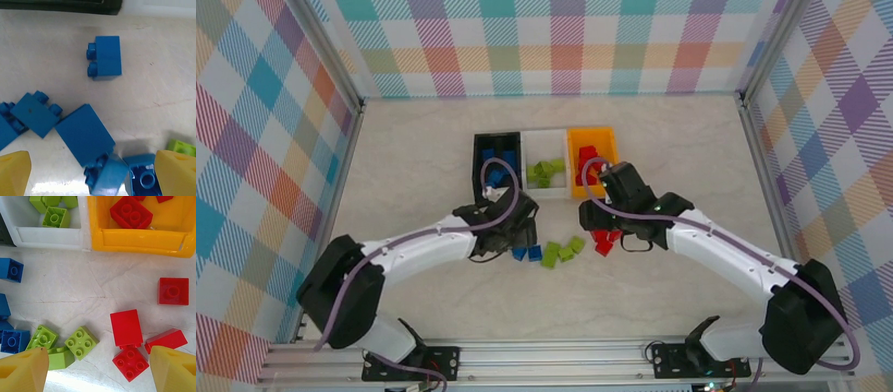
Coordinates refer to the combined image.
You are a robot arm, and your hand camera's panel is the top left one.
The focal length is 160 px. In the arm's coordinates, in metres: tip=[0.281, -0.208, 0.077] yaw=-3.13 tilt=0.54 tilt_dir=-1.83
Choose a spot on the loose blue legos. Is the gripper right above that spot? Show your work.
Loose blue legos: at (85, 135)
Where the gripper would land: (86, 147)
Offset right in the picture ≈ 0.000 m
Offset up in the picture ≈ 0.009 m
Picture right, in the arm's axes = (cos(yaw), sin(yaw)) = (cos(-3.13), sin(-3.13)) = (-1.000, -0.012)
Picture up, in the arm's axes = (-sin(yaw), cos(yaw)) = (0.012, -1.000)
Move = offset right * picture right + offset up * picture up = 0.000 * (-1.000, -0.012) + 0.009 * (0.012, -1.000) = (0.000, -0.009) m
Goal = tip + move = (0.281, -0.208) + (0.000, -0.009) = (0.281, -0.217) m
Length of the move = sqrt(0.000^2 + (-0.009)^2) = 0.009 m
Lined up (within 0.02 m)? 0.009 < 0.02, so yes
